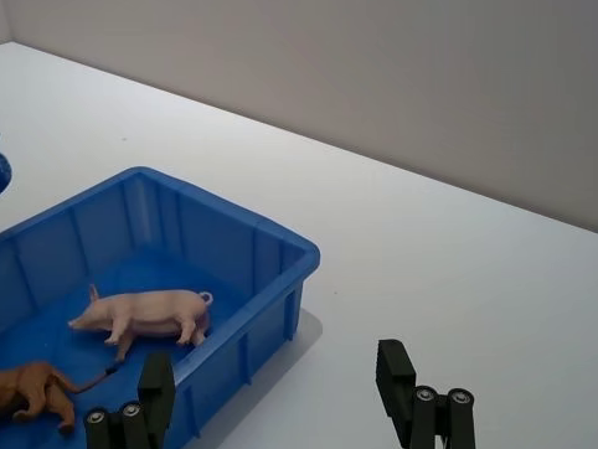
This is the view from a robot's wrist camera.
camera range to pixel (x=92, y=156): 528 millimeters
depth to pixel (x=285, y=86): 583 millimeters
more distant: pixel (x=370, y=407) or pixel (x=583, y=50): pixel (x=583, y=50)
pixel (x=568, y=36) depth: 413 millimeters
shallower of pixel (x=42, y=205) and pixel (x=150, y=176): pixel (x=150, y=176)
3D dist pixel (x=370, y=407) to pixel (x=92, y=156): 401 millimeters
3D distance between pixel (x=150, y=176) and pixel (x=583, y=50): 360 millimeters
